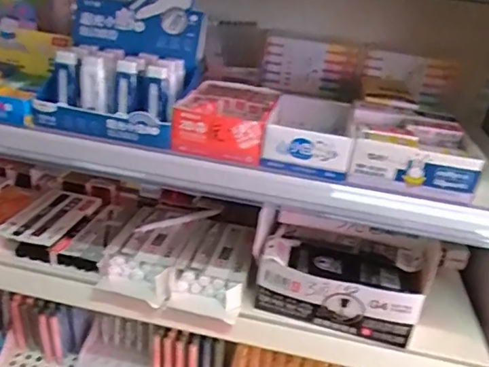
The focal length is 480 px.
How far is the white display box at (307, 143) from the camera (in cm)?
55.7
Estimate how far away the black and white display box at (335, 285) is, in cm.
60.9
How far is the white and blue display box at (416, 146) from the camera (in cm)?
55.5
